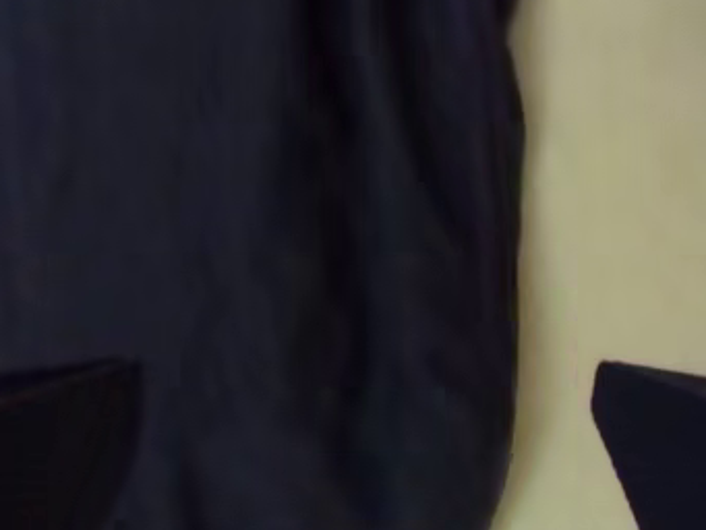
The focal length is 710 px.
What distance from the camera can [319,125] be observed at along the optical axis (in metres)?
0.215

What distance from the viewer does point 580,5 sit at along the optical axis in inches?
7.50

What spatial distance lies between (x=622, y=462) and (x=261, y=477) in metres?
0.161

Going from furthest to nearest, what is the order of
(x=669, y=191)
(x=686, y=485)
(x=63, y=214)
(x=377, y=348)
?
(x=63, y=214), (x=377, y=348), (x=669, y=191), (x=686, y=485)

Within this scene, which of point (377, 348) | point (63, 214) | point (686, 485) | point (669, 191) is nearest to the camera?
point (686, 485)

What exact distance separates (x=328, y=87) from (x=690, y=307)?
0.128 m

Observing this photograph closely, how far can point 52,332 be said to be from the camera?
0.258 metres

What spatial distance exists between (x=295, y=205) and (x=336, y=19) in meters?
0.059

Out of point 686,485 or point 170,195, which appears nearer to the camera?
point 686,485

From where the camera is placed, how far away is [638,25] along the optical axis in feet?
0.611

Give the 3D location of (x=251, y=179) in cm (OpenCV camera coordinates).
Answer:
(-3.2, -2.7, 22.4)

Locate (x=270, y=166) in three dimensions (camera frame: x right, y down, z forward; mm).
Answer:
(-26, -31, 221)

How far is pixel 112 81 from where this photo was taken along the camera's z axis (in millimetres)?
236

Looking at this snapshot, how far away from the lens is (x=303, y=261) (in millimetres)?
222

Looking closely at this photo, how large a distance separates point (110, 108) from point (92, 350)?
8.9 cm

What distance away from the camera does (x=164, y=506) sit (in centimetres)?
25.1

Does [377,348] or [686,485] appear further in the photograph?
[377,348]

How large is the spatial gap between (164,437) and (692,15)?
224 mm

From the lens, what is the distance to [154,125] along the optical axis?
0.233m

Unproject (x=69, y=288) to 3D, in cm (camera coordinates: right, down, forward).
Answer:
(-10.6, 1.0, 25.2)

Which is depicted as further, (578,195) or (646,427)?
(578,195)

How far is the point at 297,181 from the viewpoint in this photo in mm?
219

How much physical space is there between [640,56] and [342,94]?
0.090 meters
